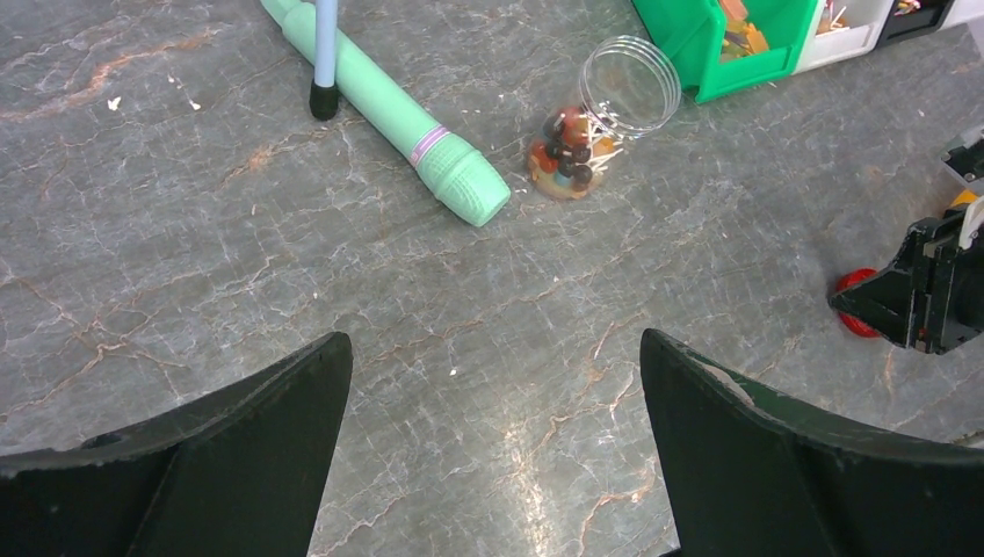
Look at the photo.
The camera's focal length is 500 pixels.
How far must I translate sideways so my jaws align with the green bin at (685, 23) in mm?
right 162
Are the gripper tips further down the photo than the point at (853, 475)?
no
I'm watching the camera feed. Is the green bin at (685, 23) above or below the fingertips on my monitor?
above
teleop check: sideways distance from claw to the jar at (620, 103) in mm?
right 76
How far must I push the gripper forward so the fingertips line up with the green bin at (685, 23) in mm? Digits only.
355
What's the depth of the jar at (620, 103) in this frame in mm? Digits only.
303
